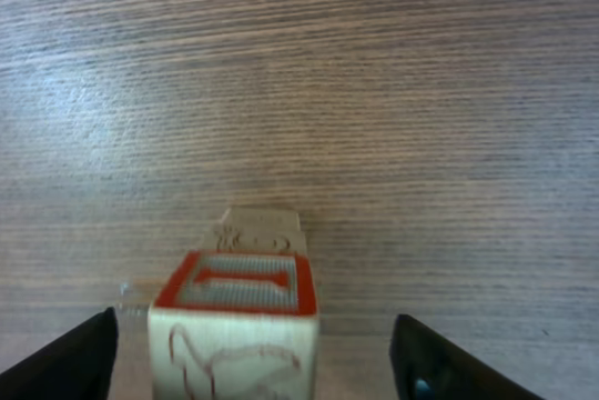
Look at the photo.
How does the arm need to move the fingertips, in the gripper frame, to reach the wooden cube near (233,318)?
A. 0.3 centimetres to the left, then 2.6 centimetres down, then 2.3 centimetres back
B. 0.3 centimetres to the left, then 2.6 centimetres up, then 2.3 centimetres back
B
